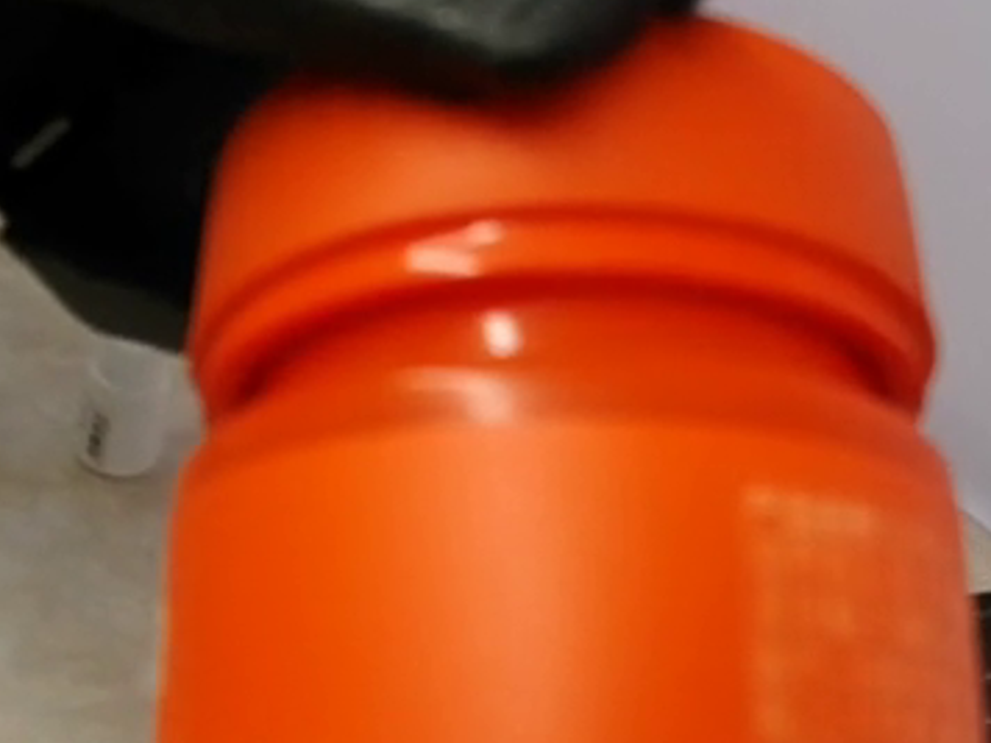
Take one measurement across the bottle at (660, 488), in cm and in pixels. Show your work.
Actual size ≈ 4.4 cm
Edges: (182, 488), (947, 488)
Size in the image = 947 - 182 = 765 px
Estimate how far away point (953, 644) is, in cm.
7.6
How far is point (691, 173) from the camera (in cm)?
7.6
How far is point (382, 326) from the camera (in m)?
0.08
